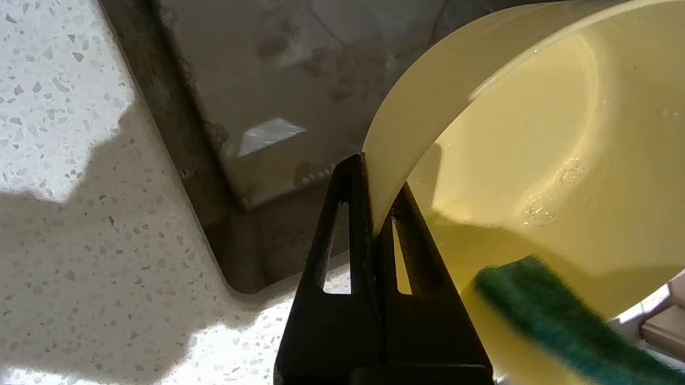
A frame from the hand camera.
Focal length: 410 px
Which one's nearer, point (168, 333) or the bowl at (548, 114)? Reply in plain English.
The closer one is the bowl at (548, 114).
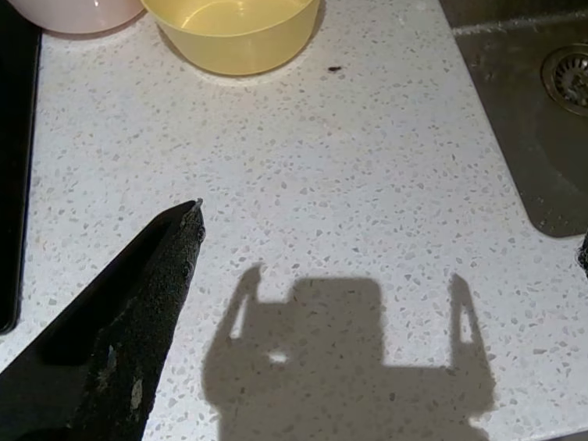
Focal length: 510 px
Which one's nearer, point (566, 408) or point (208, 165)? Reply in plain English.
The closer one is point (566, 408).
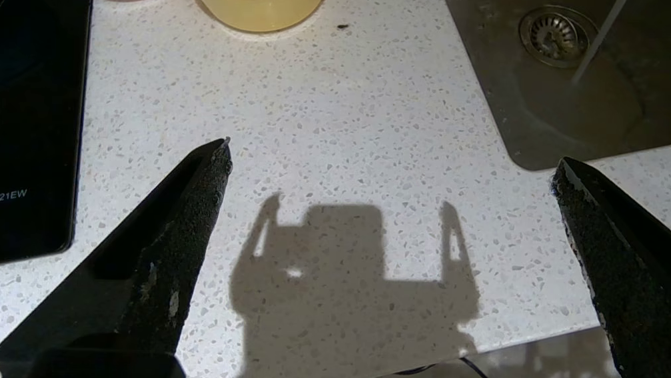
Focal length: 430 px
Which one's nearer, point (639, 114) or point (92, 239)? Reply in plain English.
The closer one is point (92, 239).
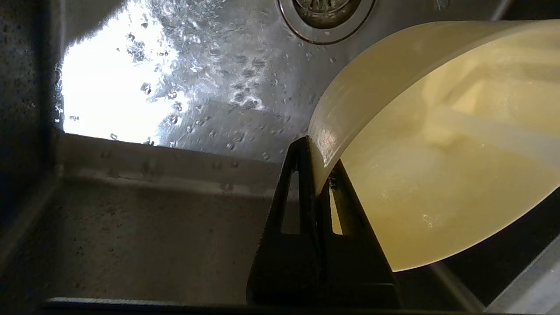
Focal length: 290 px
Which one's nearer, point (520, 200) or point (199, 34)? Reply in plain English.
The closer one is point (520, 200).
